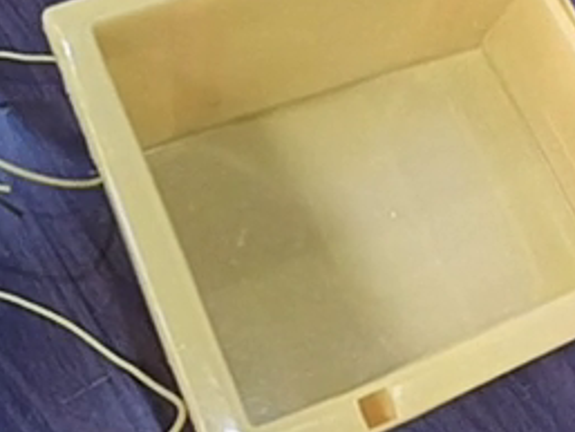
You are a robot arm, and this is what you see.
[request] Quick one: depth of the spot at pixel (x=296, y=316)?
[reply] 23.1 cm
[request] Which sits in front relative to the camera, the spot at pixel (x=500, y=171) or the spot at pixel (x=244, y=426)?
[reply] the spot at pixel (x=244, y=426)
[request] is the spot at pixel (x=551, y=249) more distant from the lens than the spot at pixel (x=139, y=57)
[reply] yes
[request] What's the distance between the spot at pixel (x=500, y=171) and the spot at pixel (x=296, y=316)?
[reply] 9.0 cm
